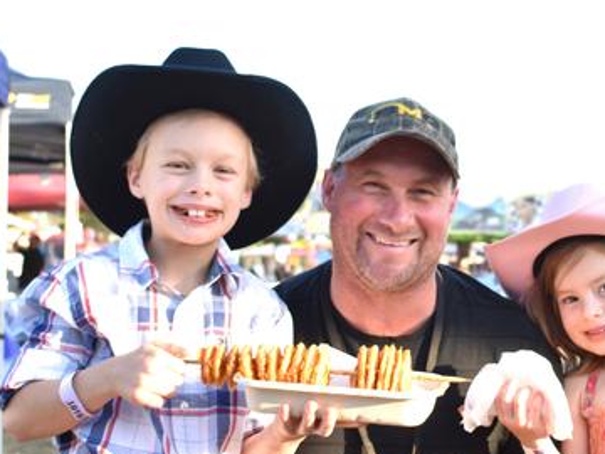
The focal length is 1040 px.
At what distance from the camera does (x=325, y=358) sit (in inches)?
91.1

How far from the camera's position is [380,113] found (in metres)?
2.89

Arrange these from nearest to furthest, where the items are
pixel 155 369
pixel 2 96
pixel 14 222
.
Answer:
pixel 155 369 < pixel 2 96 < pixel 14 222

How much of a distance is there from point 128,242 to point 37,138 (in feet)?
30.2

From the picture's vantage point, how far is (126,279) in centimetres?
262

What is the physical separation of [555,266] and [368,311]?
56cm

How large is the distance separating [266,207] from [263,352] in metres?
0.94

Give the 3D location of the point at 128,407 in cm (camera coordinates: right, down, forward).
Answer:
(-42, 44, 256)

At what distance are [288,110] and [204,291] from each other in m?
0.58

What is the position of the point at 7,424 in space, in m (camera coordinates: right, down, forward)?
(-0.70, 0.47, 2.53)

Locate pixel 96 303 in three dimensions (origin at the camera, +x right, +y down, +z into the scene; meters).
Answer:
(-0.50, 0.19, 2.56)

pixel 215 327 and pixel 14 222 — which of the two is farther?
pixel 14 222

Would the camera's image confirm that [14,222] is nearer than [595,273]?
No

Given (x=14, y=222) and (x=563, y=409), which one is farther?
(x=14, y=222)

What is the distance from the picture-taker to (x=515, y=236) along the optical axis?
3.03 metres

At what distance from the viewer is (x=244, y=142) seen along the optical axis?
2.74 meters

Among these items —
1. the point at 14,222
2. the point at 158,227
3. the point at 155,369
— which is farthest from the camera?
the point at 14,222

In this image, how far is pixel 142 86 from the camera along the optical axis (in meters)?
2.75

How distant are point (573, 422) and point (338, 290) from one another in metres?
0.78

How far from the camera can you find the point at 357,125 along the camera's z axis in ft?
9.71

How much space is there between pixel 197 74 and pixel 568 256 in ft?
3.78

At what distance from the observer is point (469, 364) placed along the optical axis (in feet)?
9.53

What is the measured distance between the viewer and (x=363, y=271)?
114 inches
